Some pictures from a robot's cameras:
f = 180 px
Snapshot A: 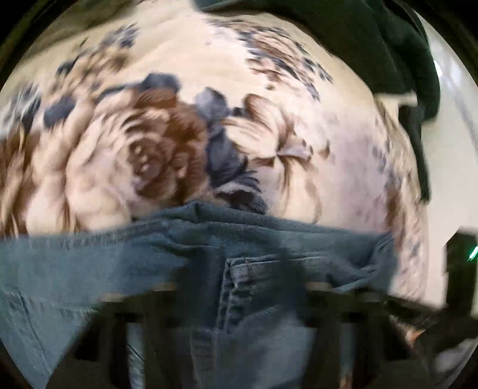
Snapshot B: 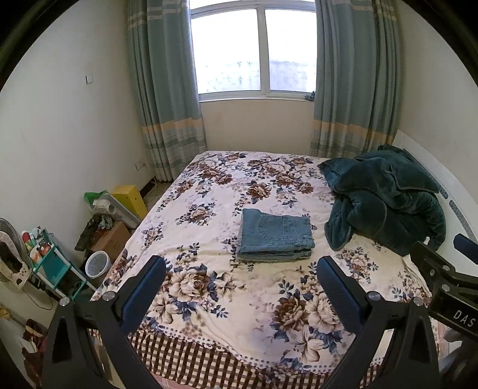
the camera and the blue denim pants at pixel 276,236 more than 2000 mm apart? no
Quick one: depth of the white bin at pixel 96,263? ~1069 mm
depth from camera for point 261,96 ~1590 mm
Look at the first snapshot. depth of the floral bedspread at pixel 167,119 ~144 mm
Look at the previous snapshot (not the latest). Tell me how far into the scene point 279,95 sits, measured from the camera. ~192 mm
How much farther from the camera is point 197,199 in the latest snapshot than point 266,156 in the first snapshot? 987 mm
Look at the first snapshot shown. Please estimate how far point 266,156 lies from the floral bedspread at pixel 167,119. ~100 mm
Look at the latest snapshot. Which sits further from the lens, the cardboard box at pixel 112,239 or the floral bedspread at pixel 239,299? the cardboard box
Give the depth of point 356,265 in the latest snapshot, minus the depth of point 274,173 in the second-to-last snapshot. 545 mm
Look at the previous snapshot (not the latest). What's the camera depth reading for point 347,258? ~167 mm
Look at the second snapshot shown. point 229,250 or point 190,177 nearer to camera point 229,250
